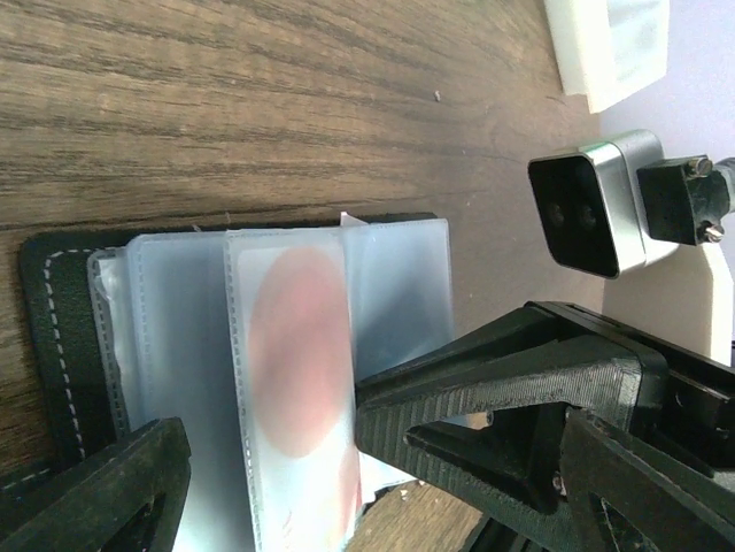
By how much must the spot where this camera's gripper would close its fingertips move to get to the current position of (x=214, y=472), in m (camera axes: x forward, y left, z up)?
(0.009, 0.038, -0.010)

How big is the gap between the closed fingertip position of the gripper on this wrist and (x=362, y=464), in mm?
59

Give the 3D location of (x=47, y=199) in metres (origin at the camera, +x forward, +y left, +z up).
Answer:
(0.088, 0.064, 0.016)

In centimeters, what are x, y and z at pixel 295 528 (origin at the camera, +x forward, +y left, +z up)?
(11.5, 2.0, -6.4)

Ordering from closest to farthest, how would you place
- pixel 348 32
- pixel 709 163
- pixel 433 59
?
1. pixel 709 163
2. pixel 348 32
3. pixel 433 59

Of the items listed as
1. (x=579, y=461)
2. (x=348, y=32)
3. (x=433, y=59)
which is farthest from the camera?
(x=433, y=59)

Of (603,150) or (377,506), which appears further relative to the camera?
(377,506)

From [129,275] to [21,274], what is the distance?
0.059 feet

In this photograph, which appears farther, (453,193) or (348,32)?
(453,193)

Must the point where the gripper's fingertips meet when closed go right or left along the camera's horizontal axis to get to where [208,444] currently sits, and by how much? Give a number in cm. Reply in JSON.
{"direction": "left", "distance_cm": 3.8}

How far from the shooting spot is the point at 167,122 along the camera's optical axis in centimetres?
10.8

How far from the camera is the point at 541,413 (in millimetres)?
141

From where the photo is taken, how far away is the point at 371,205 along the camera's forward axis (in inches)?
6.84

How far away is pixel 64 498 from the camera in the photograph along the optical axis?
6.1 cm

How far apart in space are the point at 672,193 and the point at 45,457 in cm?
16.2

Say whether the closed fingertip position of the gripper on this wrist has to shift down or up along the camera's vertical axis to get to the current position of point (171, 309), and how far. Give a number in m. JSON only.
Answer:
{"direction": "up", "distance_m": 0.028}

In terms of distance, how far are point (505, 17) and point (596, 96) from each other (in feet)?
0.434

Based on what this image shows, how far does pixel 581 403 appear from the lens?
12.6 cm

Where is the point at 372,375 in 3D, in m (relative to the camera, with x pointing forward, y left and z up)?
(0.159, 0.000, -0.034)

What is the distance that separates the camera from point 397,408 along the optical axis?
134 mm

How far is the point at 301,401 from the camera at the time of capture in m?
0.115

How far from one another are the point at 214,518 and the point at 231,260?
0.200 ft

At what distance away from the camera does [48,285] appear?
0.085m

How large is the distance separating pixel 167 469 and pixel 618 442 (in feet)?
0.271

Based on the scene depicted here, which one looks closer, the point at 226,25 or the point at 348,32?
the point at 226,25

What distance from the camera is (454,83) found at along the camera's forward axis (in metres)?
0.235
